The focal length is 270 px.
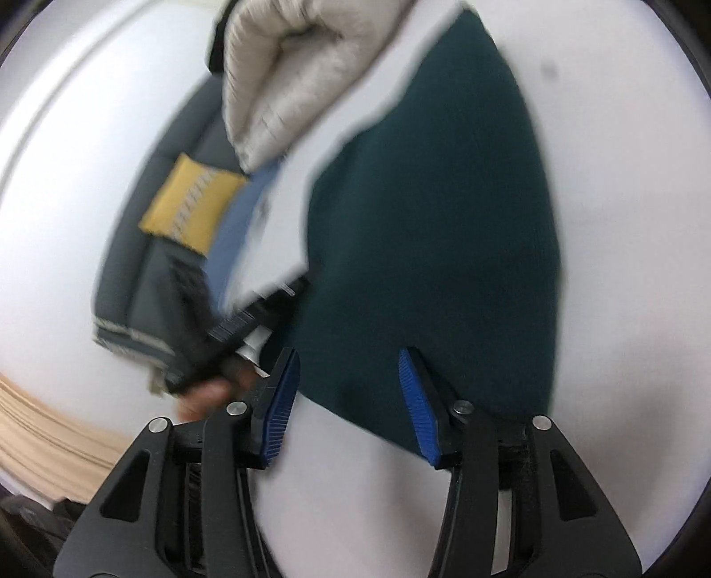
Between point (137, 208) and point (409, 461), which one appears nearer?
point (409, 461)

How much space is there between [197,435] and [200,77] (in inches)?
85.12

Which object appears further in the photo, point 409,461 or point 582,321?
point 409,461

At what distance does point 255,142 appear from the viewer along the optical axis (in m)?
0.838

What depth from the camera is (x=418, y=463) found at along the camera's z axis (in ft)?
0.376

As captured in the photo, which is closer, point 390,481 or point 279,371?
point 279,371

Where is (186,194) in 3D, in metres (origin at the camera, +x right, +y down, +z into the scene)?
(-0.704, -0.395, 0.997)

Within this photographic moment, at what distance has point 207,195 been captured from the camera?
40.15 inches

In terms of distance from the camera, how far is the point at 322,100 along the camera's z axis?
54.0cm

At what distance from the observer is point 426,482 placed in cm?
10.6

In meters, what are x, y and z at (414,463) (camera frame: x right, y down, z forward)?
(0.034, 0.092, 0.116)

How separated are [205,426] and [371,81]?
53.3cm

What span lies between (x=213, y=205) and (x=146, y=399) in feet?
3.706

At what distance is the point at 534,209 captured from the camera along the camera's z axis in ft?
0.330

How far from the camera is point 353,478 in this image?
0.147m

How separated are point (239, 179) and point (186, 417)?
118.0 cm

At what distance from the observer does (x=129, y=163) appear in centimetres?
113.0
